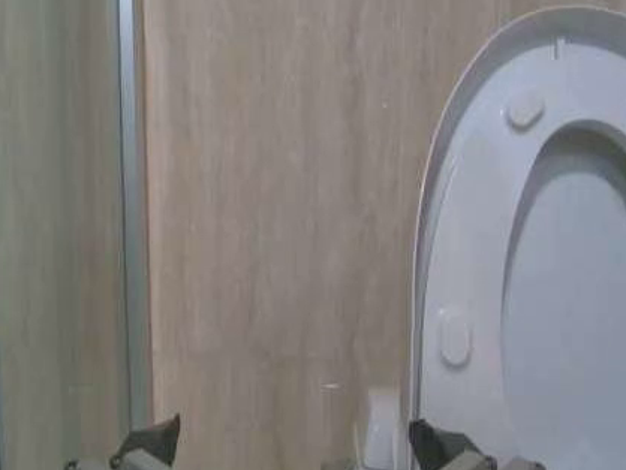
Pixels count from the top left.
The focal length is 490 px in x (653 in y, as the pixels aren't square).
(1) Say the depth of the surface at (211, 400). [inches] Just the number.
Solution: 34.2
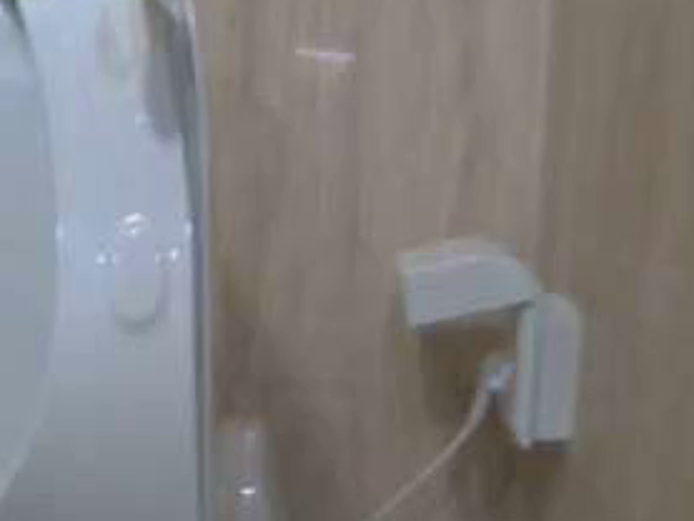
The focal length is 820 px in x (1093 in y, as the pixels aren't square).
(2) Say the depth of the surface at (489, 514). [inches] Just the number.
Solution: 37.7
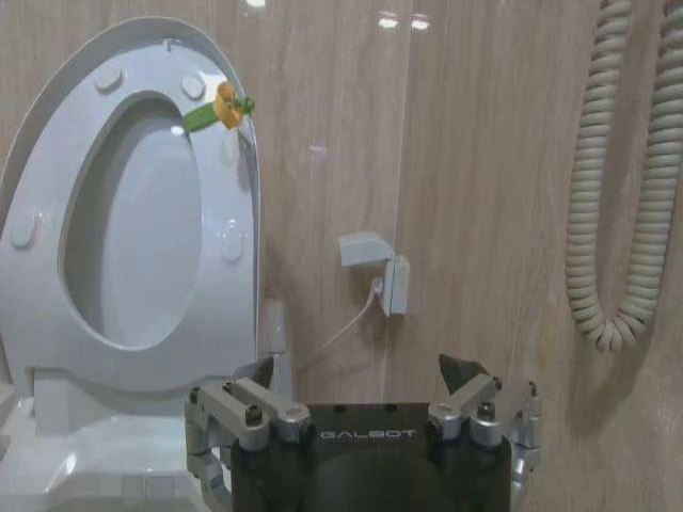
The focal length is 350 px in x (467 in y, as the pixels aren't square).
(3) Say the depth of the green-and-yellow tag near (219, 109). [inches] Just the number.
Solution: 19.8
